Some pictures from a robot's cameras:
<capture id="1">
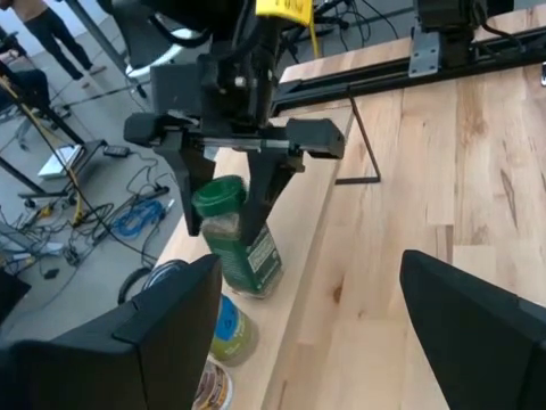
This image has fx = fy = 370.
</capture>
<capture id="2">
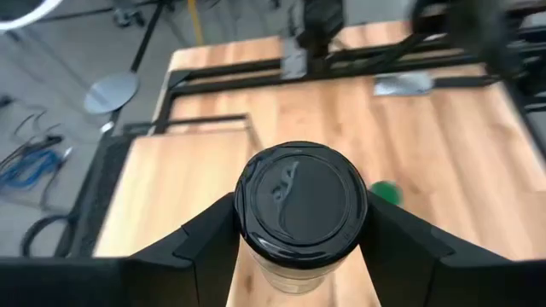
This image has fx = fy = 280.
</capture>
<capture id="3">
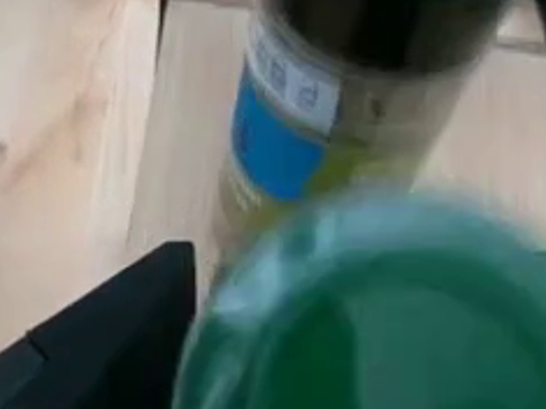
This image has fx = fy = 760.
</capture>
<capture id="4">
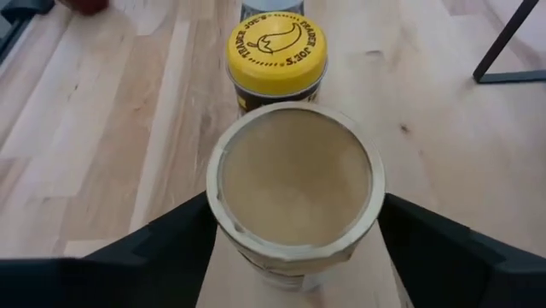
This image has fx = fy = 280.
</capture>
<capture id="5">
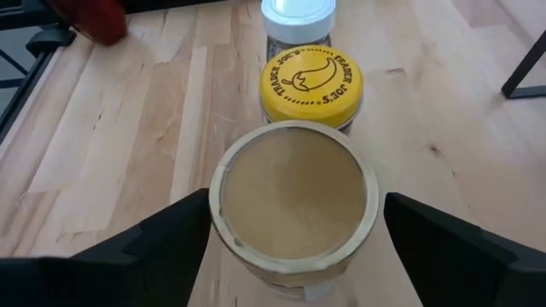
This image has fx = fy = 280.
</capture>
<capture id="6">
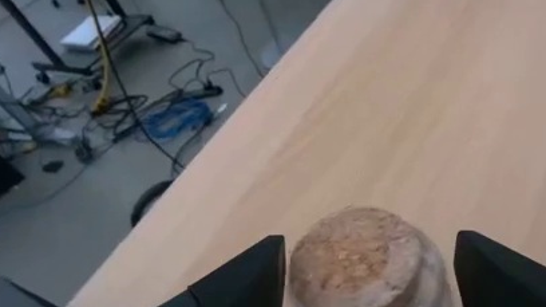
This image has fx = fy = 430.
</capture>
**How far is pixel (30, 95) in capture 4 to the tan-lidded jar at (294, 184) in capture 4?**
approx 30.3 centimetres

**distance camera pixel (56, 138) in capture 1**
Looks like 330.2 centimetres.

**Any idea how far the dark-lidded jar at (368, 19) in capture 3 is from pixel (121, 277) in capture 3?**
roughly 5.6 centimetres

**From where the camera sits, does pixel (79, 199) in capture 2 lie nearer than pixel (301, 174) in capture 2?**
No

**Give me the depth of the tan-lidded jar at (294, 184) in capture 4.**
I'd say 12.0 centimetres.

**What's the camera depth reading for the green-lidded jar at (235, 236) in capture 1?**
29.7 centimetres or so.

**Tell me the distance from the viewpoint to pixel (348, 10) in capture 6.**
About 31.1 centimetres.

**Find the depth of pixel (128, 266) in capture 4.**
5.1 centimetres from the camera.

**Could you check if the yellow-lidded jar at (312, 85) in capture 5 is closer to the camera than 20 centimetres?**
Yes

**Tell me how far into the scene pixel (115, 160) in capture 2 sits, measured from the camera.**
Looks like 88.0 centimetres.

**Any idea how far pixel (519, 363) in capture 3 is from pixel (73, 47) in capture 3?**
My estimate is 39.0 centimetres.

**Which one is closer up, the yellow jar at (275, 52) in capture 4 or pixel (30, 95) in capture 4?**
The yellow jar at (275, 52) in capture 4 is closer.

